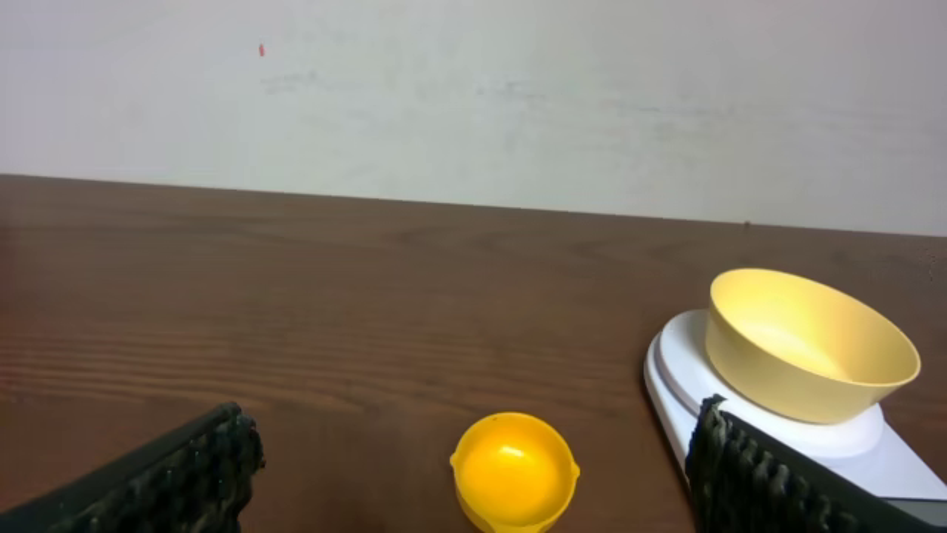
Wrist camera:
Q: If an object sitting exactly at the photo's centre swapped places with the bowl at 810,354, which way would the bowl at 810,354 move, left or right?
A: left
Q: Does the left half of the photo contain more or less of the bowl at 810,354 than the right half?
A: less
